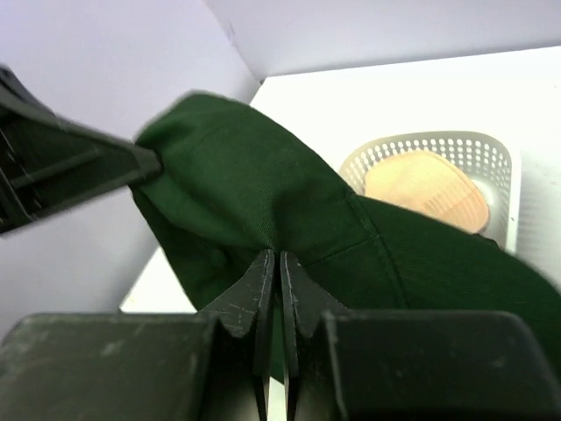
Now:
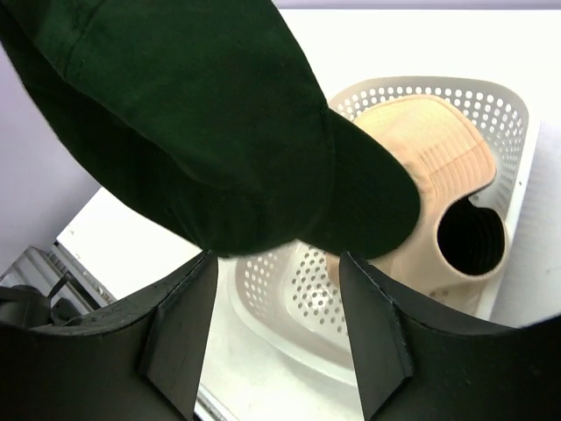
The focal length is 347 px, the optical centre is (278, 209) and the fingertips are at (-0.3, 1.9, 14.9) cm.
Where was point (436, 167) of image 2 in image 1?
[442, 213]
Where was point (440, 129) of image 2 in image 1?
[439, 181]
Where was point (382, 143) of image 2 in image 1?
[393, 197]
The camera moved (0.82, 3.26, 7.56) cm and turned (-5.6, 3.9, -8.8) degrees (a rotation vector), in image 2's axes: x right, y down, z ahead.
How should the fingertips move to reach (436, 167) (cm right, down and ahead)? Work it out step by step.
Match in image 1: (442, 213)
Lens distortion: small
Corrected for the turn = (442, 213) rotated by (5.6, -3.9, 8.8) degrees = (414, 202)
Parallax in y = 202 − 167 = 35 px
Pixels from centre = 202 − 209 = -7 px
Depth = (focal length × move down − pixels from centre × move ahead) / parallax = (347 × 3.26 − (-7) × 7.56) / 35 = (1131.22 − (-52.92)) / 35 = 1184.14 / 35 = 33.8 cm
Right of the camera ≈ 15.5 cm
Down from the camera ≈ -4.1 cm
From the fingertips = (right, down, depth) − fingertips = (15.5, -4.1, 33.8) − (-0.3, 1.9, 14.9) = (15.8, -6.0, 18.9) cm
Is that point where the fingertips would close? no
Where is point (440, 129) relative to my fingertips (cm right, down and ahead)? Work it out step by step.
Match in image 1: (439, 181)
Lens distortion: small
Corrected for the turn = (439, 181) rotated by (5.6, -3.9, 8.8) degrees = (417, 171)
Parallax in y = 171 − 129 = 42 px
Pixels from centre = 171 − 209 = -38 px
Depth = (focal length × move down − pixels from centre × move ahead) / parallax = (347 × 3.26 − (-38) × 7.56) / 42 = (1131.22 − (-287.28)) / 42 = 1418.5 / 42 = 33.8 cm
Right of the camera ≈ 15.9 cm
Down from the camera ≈ -7.9 cm
From the fingertips = (right, down, depth) − fingertips = (15.9, -7.9, 33.8) − (-0.3, 1.9, 14.9) = (16.2, -9.8, 18.9) cm
Is that point where the fingertips would close? no
